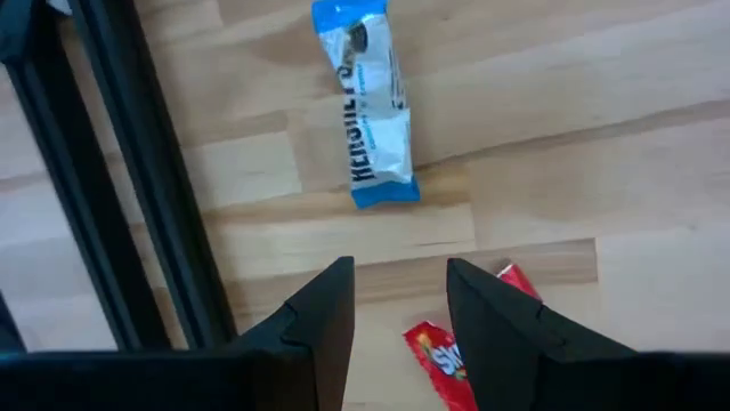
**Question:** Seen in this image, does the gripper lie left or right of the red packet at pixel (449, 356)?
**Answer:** Left

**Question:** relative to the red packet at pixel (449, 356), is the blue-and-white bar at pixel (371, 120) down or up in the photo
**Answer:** Up

